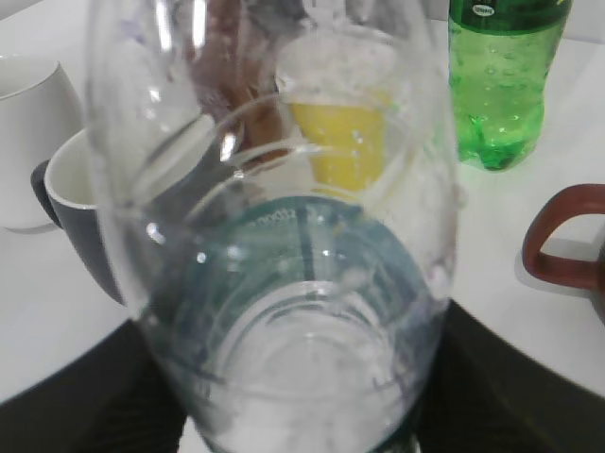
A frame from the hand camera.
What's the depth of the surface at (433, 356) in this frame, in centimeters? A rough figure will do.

around 9 centimeters

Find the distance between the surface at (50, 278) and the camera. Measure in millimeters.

around 253 millimeters

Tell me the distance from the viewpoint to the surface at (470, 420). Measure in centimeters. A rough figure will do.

around 7 centimeters

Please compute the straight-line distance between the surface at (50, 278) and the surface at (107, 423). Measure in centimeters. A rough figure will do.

around 22 centimeters

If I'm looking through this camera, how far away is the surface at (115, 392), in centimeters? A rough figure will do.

around 7 centimeters

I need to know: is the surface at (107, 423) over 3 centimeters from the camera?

yes

